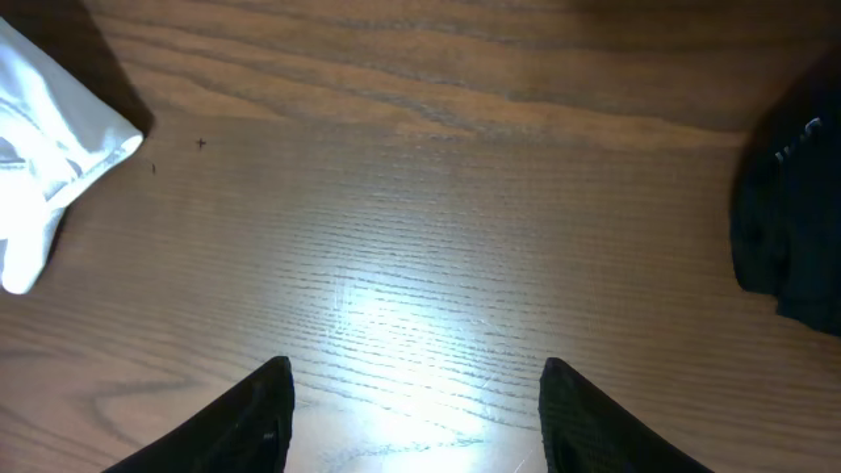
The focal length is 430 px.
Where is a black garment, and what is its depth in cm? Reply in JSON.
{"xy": [786, 202], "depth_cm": 17.0}
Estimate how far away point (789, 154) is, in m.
0.17
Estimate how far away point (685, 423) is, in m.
0.23
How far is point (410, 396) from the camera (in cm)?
26.3
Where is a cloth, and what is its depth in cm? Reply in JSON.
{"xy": [68, 138], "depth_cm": 24.3}
